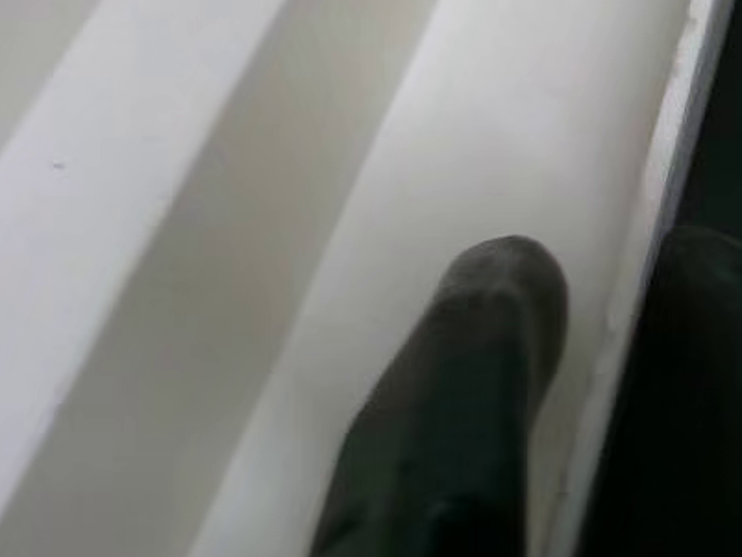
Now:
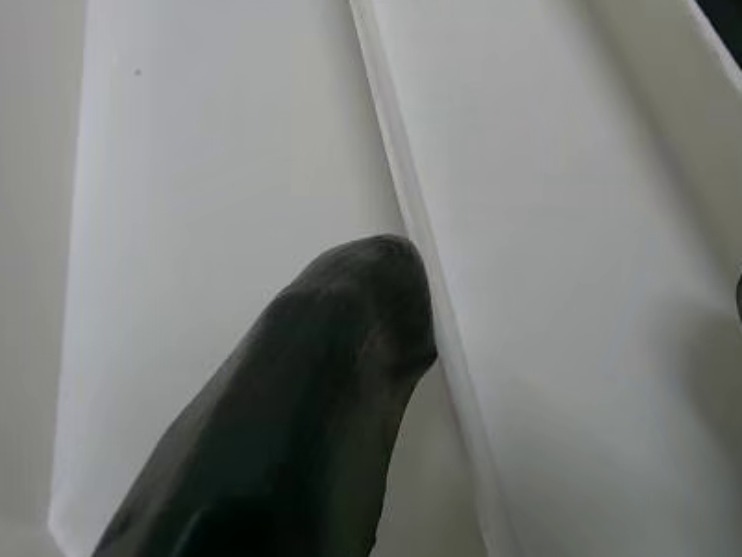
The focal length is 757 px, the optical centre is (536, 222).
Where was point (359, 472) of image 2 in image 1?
on the gripper
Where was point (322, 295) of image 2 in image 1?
on the gripper
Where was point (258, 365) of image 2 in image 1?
on the gripper
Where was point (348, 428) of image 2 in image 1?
on the gripper
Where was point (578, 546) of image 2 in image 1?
out of view
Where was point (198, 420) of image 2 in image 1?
on the gripper
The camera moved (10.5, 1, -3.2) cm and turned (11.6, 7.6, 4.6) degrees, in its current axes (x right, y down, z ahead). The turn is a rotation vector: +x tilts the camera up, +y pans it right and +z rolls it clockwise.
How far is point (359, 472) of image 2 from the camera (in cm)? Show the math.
Same point in image 1: it moves with the camera, so can't triangulate
Depth by eye ≈ 7.2 cm
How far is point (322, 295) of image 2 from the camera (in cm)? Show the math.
Same point in image 1: it moves with the camera, so can't triangulate
Depth by eye ≈ 7.9 cm
